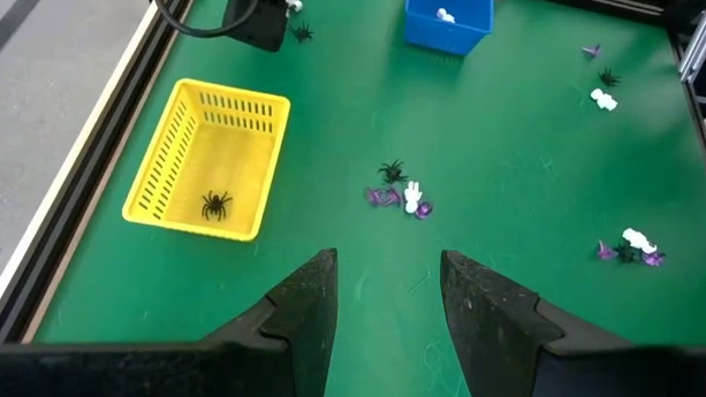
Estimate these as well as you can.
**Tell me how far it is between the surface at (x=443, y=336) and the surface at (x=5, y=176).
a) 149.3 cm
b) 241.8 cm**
a

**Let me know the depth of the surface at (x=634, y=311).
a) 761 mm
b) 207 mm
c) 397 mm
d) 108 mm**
c

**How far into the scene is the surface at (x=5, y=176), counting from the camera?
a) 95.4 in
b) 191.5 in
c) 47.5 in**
c

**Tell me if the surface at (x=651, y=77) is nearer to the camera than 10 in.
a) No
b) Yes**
a

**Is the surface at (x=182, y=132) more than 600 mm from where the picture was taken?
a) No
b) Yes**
a

